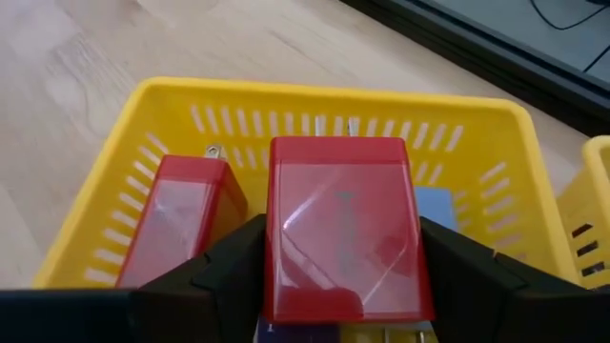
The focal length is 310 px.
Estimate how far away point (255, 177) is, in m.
0.158
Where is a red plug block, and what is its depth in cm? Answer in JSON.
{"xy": [346, 272], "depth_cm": 7.8}
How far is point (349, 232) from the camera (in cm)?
8.2
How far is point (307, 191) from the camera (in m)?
0.087
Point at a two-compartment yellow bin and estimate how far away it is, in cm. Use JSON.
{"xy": [469, 136], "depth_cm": 11.8}
